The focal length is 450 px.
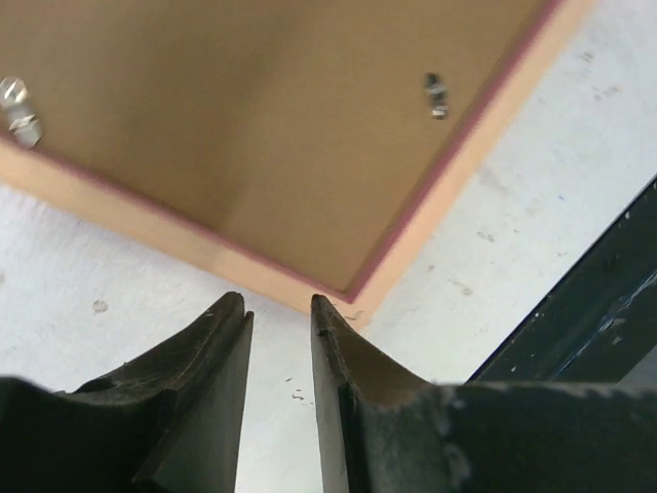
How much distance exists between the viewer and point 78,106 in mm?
165

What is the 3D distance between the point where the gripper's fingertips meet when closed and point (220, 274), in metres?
0.067

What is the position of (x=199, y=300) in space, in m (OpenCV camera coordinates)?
(-0.067, 0.028, 0.226)

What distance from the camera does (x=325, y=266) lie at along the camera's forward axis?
23.3 centimetres

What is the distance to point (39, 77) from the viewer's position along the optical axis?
0.157m

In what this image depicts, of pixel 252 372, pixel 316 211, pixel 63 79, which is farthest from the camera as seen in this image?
pixel 252 372

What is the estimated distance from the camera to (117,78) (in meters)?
0.166

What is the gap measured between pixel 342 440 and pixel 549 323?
1.011 ft

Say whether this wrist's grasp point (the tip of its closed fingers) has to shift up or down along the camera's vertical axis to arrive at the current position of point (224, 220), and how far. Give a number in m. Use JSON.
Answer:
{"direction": "up", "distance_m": 0.031}

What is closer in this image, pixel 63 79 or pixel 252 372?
pixel 63 79

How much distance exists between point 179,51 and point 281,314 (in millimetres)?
141

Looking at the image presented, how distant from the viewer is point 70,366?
214mm

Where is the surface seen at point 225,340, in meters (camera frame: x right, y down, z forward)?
(-0.025, 0.023, 0.106)

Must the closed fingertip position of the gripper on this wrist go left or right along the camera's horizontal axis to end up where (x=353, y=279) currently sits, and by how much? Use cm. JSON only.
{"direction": "right", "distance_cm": 3.1}

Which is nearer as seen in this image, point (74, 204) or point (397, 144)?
point (74, 204)

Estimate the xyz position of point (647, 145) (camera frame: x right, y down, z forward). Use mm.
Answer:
(197, -63, 291)

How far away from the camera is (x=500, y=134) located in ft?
0.738

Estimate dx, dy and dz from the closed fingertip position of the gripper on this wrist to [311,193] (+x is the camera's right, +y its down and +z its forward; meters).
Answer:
(0.009, -0.044, 0.066)

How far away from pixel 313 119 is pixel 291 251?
0.064 meters

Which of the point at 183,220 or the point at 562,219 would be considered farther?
the point at 562,219

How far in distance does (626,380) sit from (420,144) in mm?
305

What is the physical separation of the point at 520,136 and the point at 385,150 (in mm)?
87

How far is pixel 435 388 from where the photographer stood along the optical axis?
3.4 centimetres

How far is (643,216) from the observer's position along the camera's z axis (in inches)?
12.38

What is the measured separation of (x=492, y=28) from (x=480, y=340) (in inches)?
7.67

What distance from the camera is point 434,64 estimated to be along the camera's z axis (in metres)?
0.211

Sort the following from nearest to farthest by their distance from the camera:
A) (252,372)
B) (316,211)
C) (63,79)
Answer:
(63,79)
(316,211)
(252,372)
